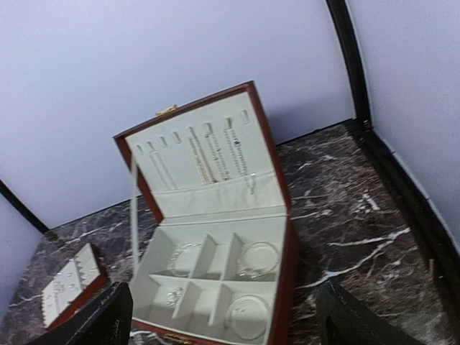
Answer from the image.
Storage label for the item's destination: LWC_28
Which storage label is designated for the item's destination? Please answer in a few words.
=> LWC_28
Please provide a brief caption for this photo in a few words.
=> Open jewellery box on a table
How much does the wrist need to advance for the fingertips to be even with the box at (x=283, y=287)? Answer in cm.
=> Around 11 cm.
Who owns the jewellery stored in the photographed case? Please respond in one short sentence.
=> The photo does not show who owns it, so I cannot tell.
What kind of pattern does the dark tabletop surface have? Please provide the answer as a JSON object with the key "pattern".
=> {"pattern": "marbled"}
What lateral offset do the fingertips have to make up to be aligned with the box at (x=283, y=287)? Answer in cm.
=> 7 cm right.
